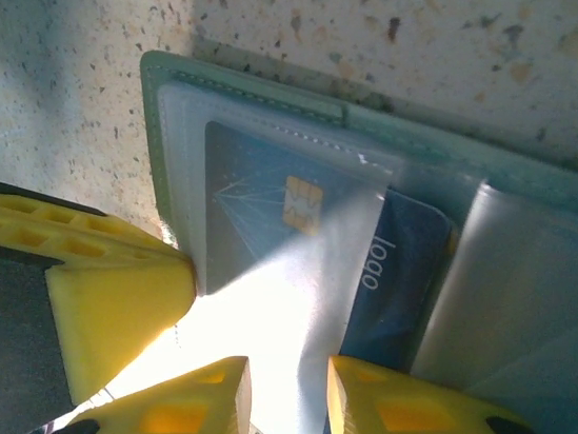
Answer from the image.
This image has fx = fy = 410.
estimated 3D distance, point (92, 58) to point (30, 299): 3.3 inches
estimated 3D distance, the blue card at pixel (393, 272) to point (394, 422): 1.0 inches
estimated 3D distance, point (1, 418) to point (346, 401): 3.1 inches
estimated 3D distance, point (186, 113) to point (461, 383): 3.1 inches
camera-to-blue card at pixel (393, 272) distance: 2.9 inches
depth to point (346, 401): 2.7 inches
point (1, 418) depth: 3.5 inches
